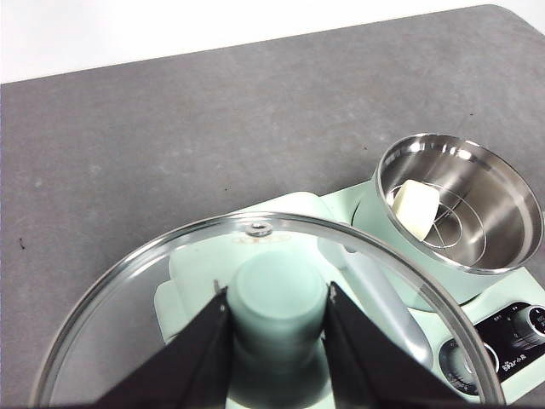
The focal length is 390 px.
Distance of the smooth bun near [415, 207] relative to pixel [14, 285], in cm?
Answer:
41 cm
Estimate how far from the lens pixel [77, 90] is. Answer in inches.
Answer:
22 in
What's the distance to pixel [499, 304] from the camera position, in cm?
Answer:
39 cm
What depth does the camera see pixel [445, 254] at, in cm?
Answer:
42 cm
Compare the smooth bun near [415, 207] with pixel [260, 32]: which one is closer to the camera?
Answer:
The smooth bun near [415, 207]
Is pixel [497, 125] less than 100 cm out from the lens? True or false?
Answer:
True
